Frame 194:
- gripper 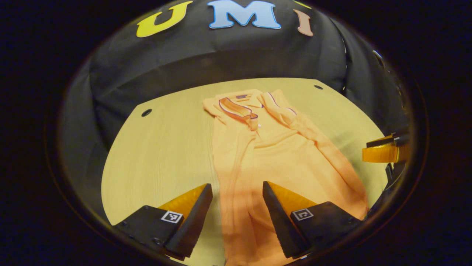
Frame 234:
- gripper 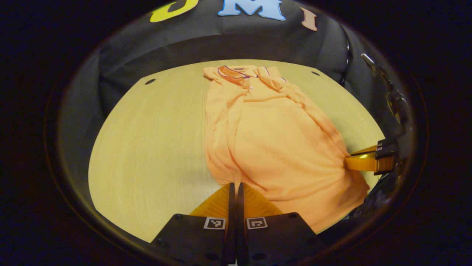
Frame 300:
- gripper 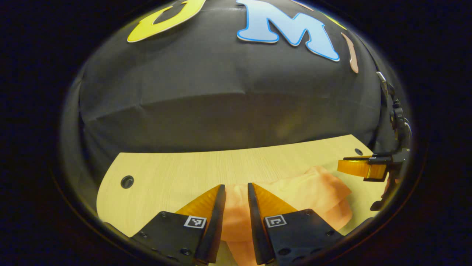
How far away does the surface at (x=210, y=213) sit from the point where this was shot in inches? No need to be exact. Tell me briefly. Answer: The depth is 3 in.
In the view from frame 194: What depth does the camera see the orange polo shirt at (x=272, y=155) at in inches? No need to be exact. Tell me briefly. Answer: Approximately 9 in.
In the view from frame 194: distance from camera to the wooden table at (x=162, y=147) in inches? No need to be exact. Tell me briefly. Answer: That's 10 in.
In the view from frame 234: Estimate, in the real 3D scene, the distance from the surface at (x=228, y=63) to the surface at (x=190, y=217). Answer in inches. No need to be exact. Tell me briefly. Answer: It comes to 24 in.
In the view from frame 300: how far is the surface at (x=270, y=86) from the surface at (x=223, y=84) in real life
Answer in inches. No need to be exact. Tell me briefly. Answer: I get 5 in.
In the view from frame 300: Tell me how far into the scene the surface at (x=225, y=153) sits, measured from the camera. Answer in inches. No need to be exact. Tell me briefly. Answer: Roughly 14 in from the viewpoint.
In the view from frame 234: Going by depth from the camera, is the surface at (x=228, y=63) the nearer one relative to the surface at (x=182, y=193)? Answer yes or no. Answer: no
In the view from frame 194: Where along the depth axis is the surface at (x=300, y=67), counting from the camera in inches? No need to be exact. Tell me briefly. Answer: Looks like 21 in.
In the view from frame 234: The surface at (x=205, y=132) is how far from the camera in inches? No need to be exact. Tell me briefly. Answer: Roughly 8 in.
